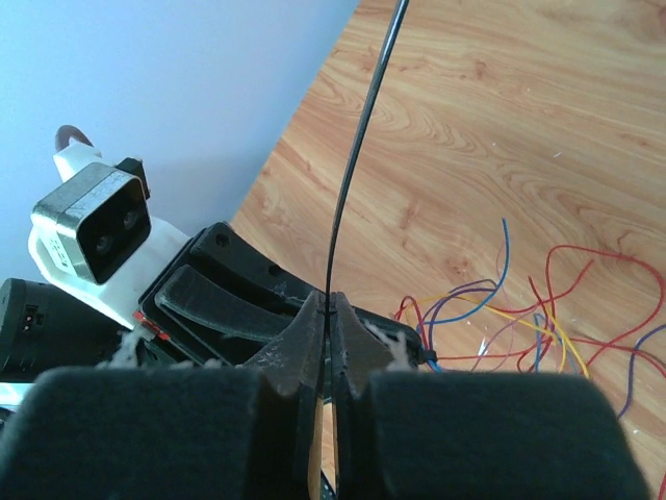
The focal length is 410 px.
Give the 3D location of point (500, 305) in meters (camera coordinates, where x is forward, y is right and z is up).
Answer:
(0.369, 0.155, -0.053)

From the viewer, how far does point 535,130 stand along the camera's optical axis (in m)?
0.39

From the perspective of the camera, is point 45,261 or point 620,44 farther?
point 620,44

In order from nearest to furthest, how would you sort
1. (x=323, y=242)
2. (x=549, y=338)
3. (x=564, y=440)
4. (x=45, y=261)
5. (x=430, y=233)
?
(x=564, y=440) < (x=45, y=261) < (x=549, y=338) < (x=430, y=233) < (x=323, y=242)

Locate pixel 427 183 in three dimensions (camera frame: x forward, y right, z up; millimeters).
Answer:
(458, 110, 72)

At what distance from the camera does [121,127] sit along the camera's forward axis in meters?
0.59

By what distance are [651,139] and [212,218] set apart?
2.097ft

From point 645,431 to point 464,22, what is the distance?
44.9 cm

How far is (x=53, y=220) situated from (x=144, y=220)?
43mm

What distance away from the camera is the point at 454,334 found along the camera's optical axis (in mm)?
391

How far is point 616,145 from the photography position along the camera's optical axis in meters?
0.34

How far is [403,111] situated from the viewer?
1.677 ft

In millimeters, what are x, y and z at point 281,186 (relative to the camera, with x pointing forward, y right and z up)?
(650, -78, 97)

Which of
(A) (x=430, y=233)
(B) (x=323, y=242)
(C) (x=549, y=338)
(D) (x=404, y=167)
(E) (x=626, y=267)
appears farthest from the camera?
(B) (x=323, y=242)

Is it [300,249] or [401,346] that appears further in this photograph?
[300,249]

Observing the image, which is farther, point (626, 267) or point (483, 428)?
point (626, 267)

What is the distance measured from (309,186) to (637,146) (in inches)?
15.43

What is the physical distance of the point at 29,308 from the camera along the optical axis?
0.698ft

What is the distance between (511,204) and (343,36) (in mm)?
416

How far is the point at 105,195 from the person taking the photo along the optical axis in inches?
6.80

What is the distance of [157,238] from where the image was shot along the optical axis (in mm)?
212

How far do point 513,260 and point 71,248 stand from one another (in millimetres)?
343

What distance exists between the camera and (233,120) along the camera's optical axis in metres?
0.67
